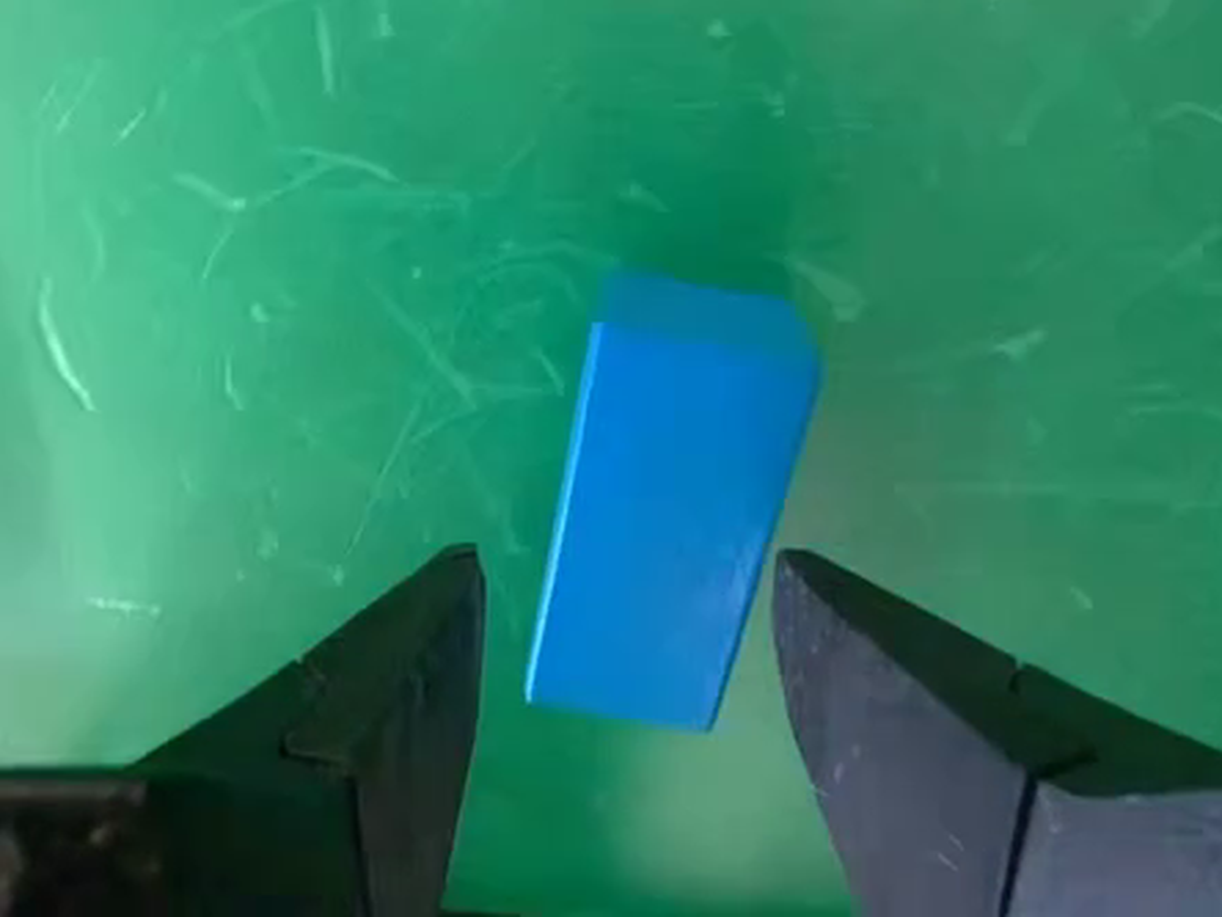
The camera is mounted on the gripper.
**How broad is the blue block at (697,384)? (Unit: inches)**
1.1 inches

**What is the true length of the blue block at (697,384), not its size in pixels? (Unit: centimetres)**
6.2 centimetres

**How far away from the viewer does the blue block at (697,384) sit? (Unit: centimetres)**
10.7 centimetres

